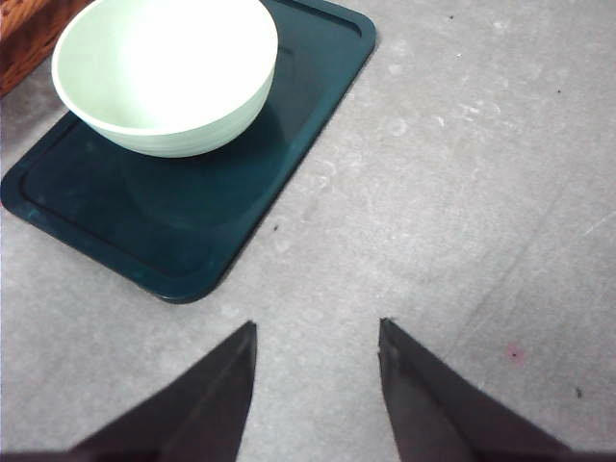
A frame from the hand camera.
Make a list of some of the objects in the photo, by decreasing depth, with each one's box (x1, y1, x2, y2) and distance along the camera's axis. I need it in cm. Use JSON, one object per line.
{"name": "brown wicker basket", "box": [0, 0, 91, 96], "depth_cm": 31.2}
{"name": "light green bowl", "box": [52, 0, 278, 157], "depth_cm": 31.0}
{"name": "dark green tray", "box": [1, 0, 375, 303], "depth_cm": 27.4}

